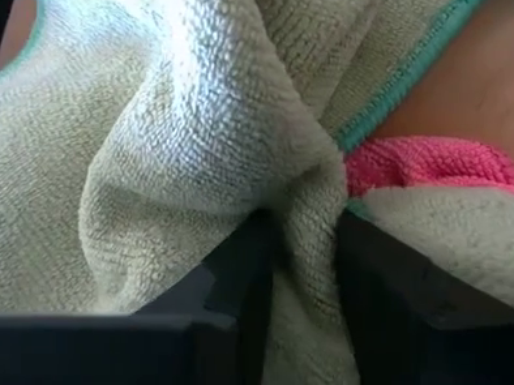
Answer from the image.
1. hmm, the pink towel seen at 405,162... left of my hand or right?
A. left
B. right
B
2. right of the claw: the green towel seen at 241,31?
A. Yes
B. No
B
